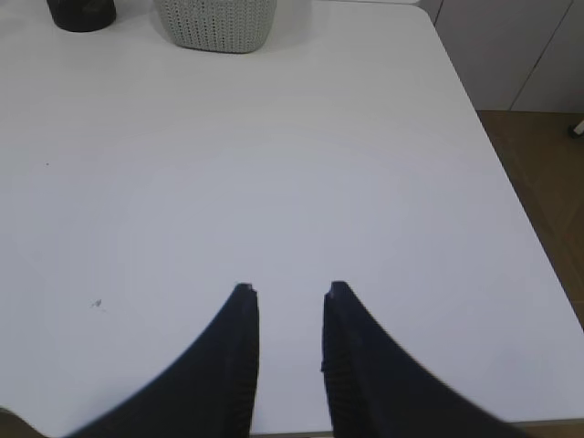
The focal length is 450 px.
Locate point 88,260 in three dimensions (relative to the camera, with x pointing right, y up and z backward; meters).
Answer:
(-0.168, -0.048, -0.370)

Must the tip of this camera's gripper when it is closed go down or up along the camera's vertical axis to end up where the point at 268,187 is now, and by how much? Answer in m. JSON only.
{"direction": "up", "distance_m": 0.039}

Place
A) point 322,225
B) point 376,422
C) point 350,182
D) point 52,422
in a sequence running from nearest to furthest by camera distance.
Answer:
point 376,422
point 52,422
point 322,225
point 350,182

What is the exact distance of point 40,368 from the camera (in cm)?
31.5

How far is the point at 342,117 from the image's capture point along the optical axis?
51.3cm

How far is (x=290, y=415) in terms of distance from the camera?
0.309 m

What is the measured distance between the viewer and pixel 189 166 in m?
0.445

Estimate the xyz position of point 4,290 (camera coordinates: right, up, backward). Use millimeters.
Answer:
(-223, -69, -348)

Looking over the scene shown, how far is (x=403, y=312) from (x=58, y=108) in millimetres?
406

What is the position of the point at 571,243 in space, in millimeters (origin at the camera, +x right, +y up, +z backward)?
(793, -119, -1290)

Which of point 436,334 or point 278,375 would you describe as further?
point 436,334

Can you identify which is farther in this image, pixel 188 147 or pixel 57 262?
pixel 188 147

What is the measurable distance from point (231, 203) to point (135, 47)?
0.278 m

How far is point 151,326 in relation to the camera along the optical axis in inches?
13.39

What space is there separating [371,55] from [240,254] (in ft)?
1.156

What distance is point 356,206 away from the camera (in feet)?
1.413

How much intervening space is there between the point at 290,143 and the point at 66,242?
0.764 feet

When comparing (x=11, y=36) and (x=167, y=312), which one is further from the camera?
(x=11, y=36)

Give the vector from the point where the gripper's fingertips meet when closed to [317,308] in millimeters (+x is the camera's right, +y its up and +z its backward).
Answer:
(20, -61, -239)

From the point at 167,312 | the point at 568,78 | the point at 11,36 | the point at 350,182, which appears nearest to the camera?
the point at 167,312

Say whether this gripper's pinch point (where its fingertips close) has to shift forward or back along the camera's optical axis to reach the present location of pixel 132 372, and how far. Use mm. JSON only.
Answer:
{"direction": "forward", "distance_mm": 197}

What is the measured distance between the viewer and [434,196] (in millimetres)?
446

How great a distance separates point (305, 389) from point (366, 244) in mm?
139

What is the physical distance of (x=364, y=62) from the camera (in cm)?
58.5

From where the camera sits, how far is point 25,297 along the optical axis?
34.6 cm

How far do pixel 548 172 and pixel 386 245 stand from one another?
1.302 m

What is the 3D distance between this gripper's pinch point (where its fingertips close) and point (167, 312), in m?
0.254
